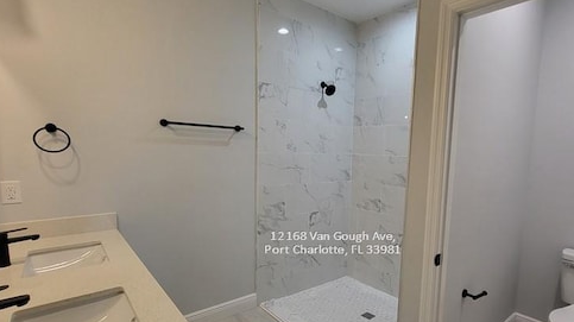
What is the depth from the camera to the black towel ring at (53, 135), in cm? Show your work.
Edge pixels: (31, 138), (71, 138)
Real size parallel to the image plane: about 21.3 cm
Apparent size = 71 - 31 = 40 px
Focal length: about 320 px
Depth = focal length * real size / apparent size = 320 * 21.3 / 40 = 170.4 cm
